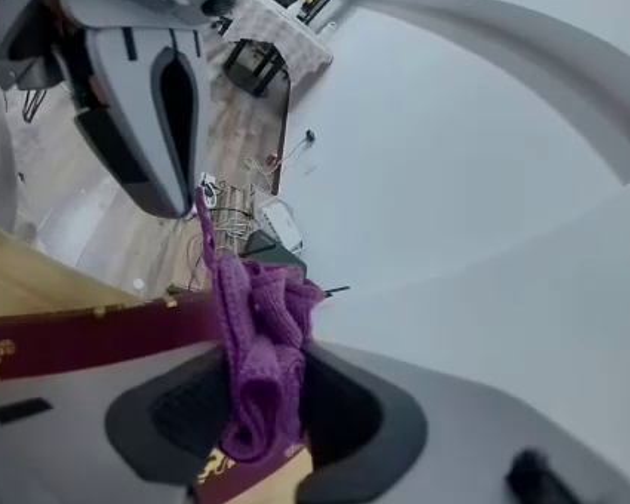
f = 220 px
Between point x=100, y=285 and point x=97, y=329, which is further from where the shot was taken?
point x=100, y=285
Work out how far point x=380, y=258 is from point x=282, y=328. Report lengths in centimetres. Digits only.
59.9
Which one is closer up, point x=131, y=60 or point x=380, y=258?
point x=131, y=60
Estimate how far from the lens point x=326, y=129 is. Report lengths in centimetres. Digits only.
124.4
